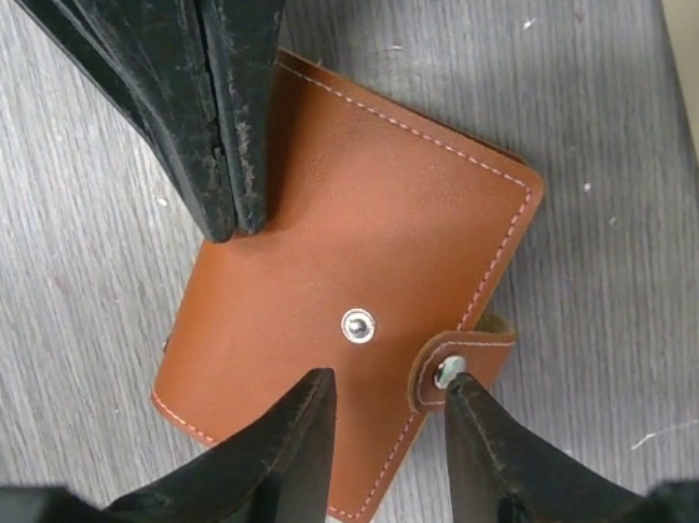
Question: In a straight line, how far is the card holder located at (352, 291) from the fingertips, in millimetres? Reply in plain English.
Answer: Straight-line range from the fingertips to the card holder located at (352, 291): 25 mm.

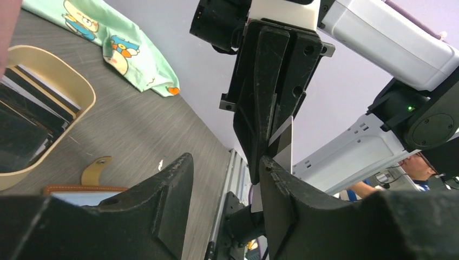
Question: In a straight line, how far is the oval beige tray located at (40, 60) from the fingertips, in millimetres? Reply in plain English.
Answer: Straight-line range from the fingertips to the oval beige tray located at (40, 60): 305 mm.

